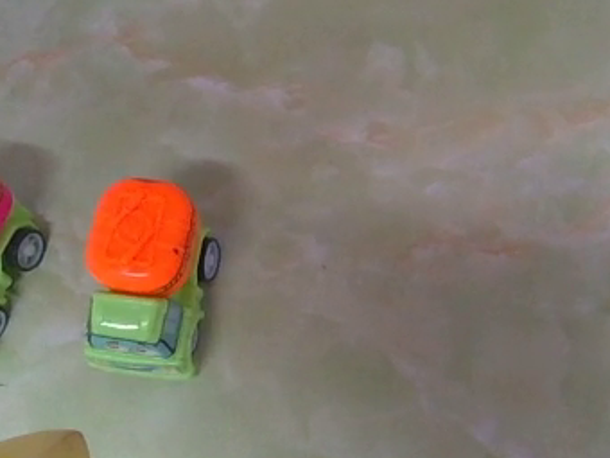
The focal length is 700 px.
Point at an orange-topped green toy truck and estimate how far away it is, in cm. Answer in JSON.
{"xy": [151, 254], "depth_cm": 17.4}
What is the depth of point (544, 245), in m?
0.202
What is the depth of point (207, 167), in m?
0.220
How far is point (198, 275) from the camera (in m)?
0.199
